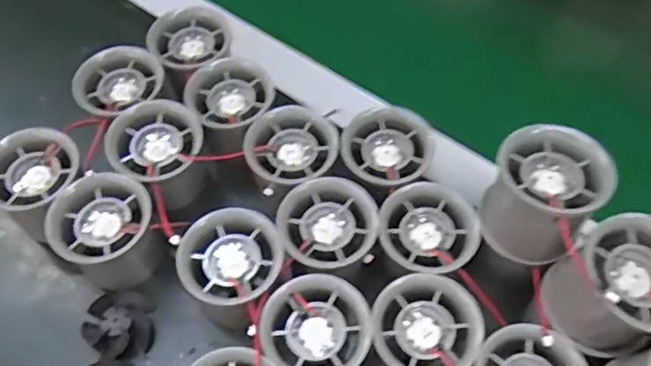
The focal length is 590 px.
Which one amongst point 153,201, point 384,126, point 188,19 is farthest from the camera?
point 188,19

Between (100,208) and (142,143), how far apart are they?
0.049 m

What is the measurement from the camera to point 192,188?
0.402m

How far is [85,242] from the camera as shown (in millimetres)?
341

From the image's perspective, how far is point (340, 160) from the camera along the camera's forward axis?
36.5 cm

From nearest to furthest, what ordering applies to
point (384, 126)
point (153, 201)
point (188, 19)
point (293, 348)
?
point (293, 348) → point (153, 201) → point (384, 126) → point (188, 19)

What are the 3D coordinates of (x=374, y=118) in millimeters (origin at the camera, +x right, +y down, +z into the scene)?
(31, -41, 374)

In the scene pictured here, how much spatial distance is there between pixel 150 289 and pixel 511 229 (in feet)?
0.720

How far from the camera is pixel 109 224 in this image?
1.138 feet

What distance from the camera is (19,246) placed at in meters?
0.381

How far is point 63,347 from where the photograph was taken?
362 millimetres

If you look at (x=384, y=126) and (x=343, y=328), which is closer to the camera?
(x=343, y=328)

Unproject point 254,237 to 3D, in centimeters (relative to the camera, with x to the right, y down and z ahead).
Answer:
(-4.1, 3.1, 34.2)

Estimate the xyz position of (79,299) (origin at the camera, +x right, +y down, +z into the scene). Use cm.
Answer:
(-15.3, 7.2, 36.8)

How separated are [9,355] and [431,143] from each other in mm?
289

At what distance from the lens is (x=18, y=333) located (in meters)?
0.364

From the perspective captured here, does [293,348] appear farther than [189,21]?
No

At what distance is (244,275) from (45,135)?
15.8 centimetres

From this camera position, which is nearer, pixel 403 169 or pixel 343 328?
pixel 343 328

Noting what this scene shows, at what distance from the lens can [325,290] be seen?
1.062 ft

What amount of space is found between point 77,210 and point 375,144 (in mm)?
183

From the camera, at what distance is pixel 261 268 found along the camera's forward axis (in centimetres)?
33.0

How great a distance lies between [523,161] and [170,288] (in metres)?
0.228
